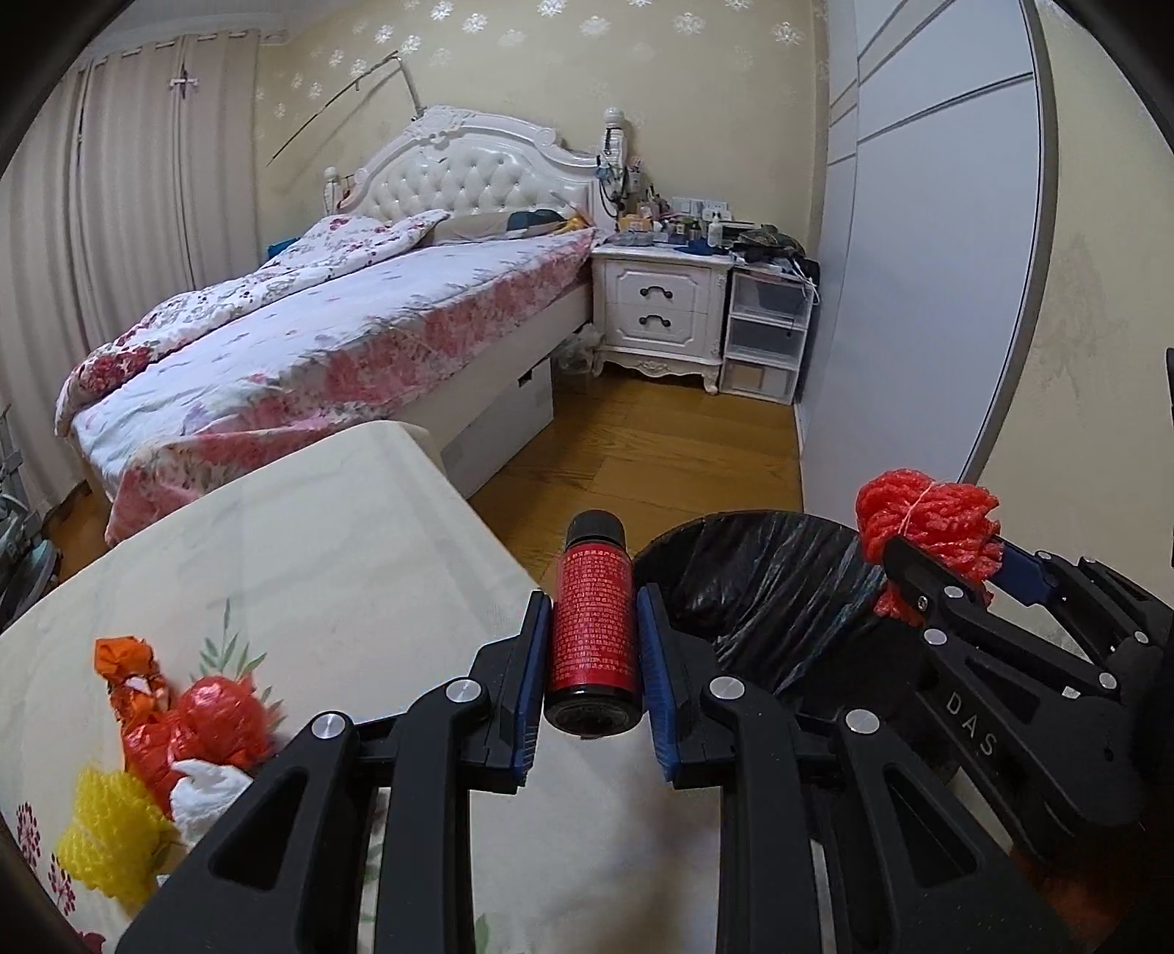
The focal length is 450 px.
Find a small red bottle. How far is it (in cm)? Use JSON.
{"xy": [593, 687], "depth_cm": 9.4}
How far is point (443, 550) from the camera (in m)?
0.23
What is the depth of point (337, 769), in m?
0.05
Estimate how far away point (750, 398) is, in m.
1.76
